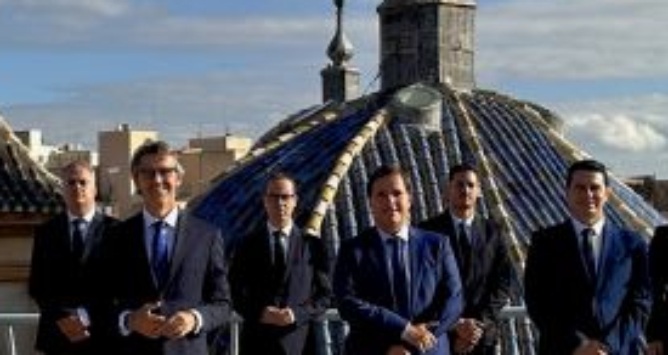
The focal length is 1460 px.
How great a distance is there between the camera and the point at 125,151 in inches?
2352

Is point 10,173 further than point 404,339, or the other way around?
point 10,173

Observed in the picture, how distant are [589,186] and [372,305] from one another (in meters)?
1.20

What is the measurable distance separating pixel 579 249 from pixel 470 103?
12.2 meters

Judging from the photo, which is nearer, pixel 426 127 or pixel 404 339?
pixel 404 339

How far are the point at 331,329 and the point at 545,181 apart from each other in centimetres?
387

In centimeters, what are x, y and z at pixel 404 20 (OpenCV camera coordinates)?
(92, -206, 1950)

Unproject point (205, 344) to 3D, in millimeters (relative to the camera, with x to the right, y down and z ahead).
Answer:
(-562, 728, 6344)

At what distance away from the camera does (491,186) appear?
653 inches

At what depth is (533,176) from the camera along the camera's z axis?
17.1 m

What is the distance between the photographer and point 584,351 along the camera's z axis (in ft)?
22.1

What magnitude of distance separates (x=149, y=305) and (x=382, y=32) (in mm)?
13767

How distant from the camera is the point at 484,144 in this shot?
17822mm

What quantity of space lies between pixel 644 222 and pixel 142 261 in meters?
12.0

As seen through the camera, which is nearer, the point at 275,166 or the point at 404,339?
the point at 404,339

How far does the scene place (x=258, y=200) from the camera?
16.8 metres

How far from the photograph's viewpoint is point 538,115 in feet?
61.7

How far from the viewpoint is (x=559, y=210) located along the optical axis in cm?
1636

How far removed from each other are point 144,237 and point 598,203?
214 centimetres

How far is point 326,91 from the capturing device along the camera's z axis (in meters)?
42.3

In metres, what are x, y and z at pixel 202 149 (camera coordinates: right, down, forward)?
(-5.43, -1.16, 60.24)
